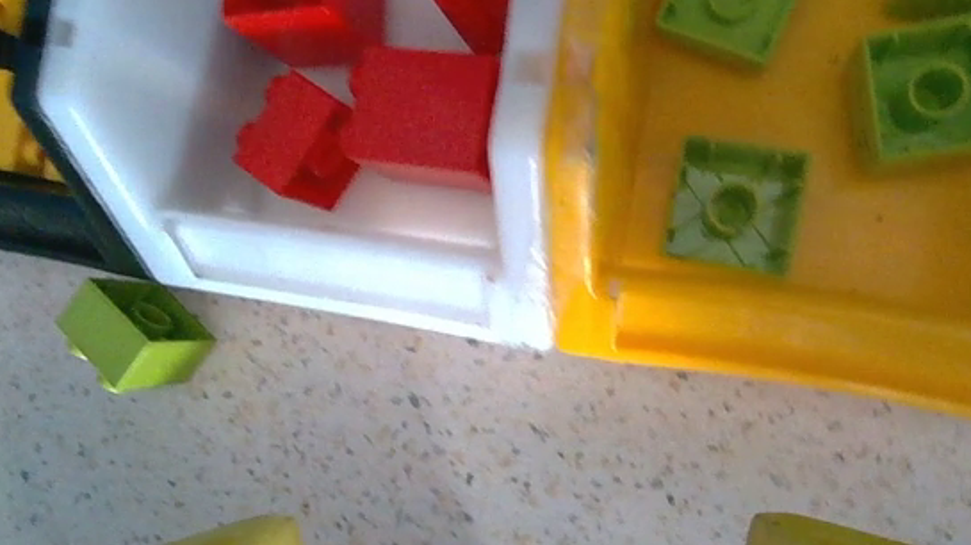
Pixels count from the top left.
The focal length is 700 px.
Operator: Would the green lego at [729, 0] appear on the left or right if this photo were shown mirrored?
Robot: Left.
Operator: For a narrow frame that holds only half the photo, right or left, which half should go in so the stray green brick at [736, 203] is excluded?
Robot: Left.
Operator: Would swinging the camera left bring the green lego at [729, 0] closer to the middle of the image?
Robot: No.
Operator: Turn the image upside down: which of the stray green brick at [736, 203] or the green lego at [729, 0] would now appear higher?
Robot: The stray green brick.
